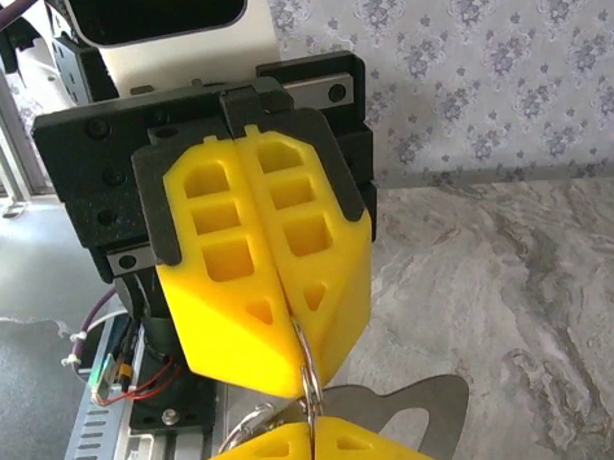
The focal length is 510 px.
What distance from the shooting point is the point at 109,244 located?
0.16 metres

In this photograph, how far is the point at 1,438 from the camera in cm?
41.1

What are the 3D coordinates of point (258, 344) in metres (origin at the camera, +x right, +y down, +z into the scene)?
(-0.010, 0.023, 0.100)

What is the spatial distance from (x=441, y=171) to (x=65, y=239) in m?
0.53

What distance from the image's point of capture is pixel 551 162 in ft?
2.57

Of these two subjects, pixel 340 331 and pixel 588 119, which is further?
pixel 588 119

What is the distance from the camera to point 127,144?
14.6cm

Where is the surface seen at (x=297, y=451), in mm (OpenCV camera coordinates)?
(-2, 35, 77)

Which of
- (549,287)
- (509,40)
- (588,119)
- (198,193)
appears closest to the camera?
(198,193)

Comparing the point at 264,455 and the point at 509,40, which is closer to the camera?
the point at 264,455

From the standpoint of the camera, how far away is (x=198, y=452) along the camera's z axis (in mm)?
399

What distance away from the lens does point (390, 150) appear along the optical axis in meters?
0.74

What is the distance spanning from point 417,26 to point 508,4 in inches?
4.51

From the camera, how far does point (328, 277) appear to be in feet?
0.35

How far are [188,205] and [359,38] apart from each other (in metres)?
0.58

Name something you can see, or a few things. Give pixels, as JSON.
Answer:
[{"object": "keyring", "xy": [307, 364]}]

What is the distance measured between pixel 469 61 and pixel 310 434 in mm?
680

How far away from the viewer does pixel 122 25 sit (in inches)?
5.08
